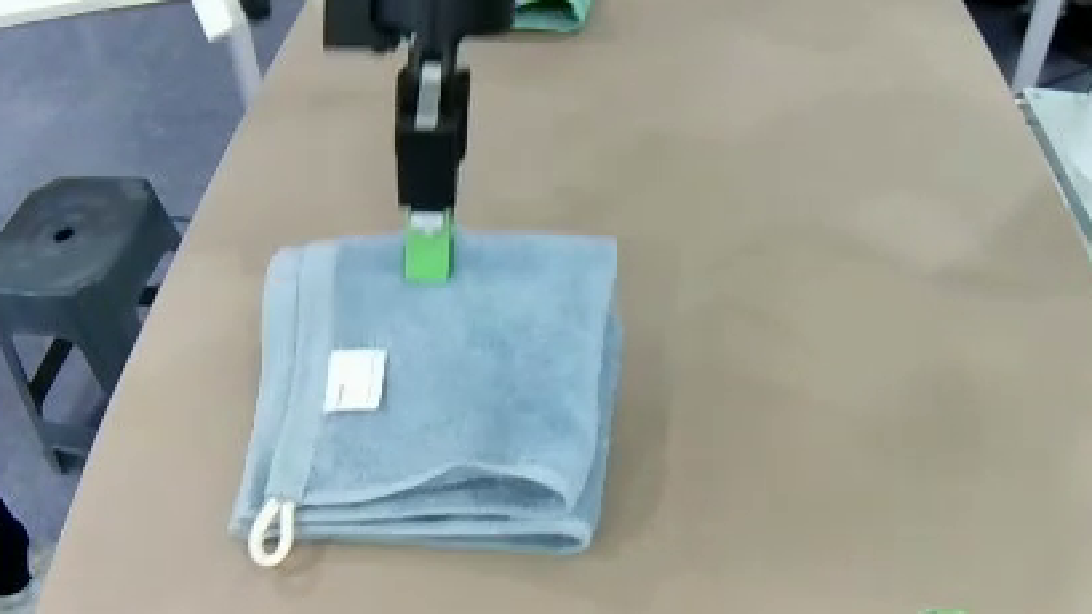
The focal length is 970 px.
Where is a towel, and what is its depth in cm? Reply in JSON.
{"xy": [473, 441], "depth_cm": 45.4}
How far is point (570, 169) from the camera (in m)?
0.635
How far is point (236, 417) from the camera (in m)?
0.495
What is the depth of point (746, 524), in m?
0.461
